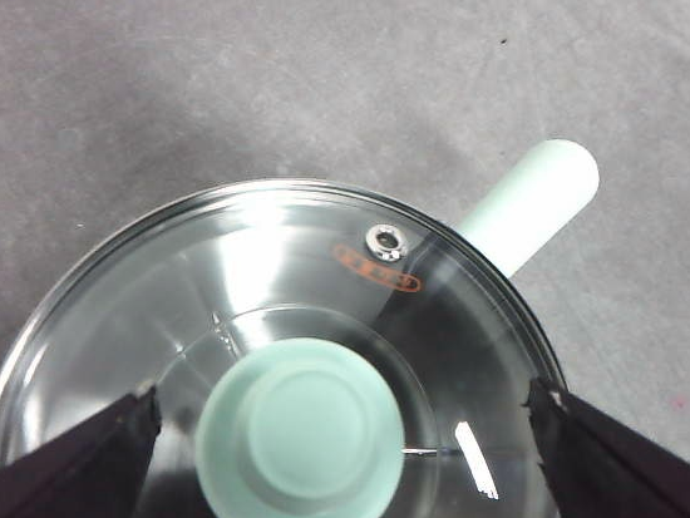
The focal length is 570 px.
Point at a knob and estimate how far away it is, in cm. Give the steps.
Location: (300, 443)
Edge pixels: (195, 447), (403, 447)
Span in pixels = 403 − 195 = 208 px
Real span ≈ 4.7 cm
Depth = focal length × real span ÷ span in pixels = 570 × 4.7 ÷ 208 = 12.9 cm
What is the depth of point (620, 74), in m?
0.404
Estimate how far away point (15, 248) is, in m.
0.306
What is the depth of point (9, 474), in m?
0.086
